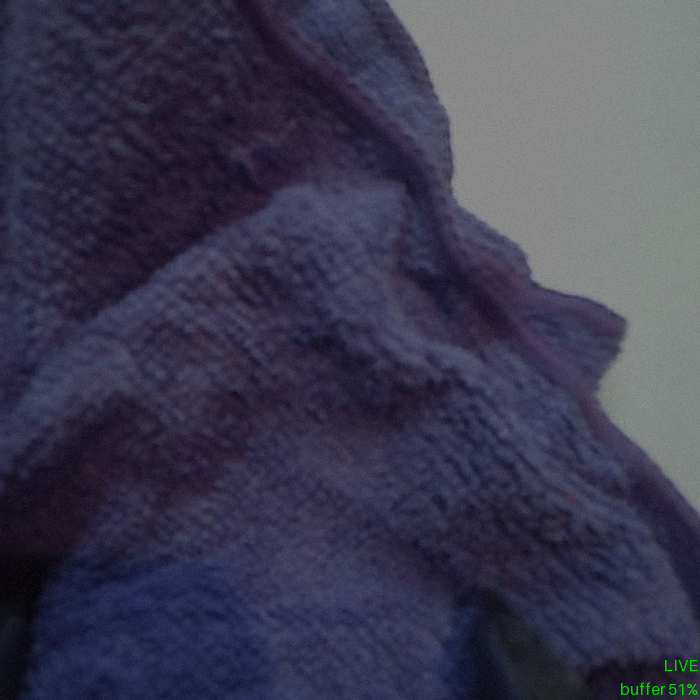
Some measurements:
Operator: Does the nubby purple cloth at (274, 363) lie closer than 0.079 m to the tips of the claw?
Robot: Yes.
